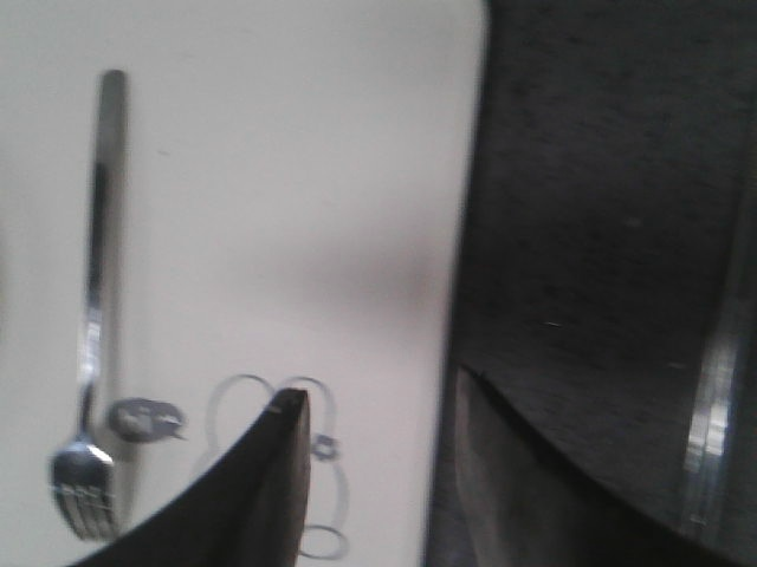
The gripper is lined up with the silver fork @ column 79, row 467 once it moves 11.1 cm to the left and 7.2 cm down.
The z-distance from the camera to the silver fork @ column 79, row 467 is 21.5 cm.
